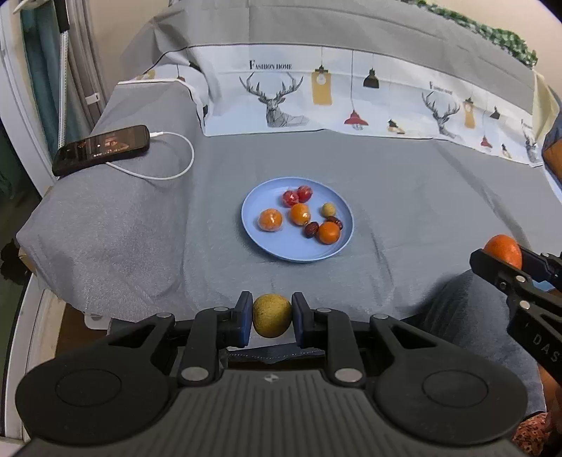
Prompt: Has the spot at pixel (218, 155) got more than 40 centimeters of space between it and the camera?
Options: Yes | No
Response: Yes

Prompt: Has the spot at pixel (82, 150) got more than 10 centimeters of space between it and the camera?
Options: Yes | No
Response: Yes

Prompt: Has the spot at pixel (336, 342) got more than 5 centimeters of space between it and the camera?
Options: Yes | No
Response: Yes

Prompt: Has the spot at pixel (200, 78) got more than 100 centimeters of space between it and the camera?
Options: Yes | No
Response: No

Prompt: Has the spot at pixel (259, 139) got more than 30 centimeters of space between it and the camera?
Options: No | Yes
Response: Yes

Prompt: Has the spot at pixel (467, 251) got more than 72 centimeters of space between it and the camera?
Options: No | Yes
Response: No

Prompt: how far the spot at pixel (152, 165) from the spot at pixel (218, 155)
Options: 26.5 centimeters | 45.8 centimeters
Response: 26.5 centimeters

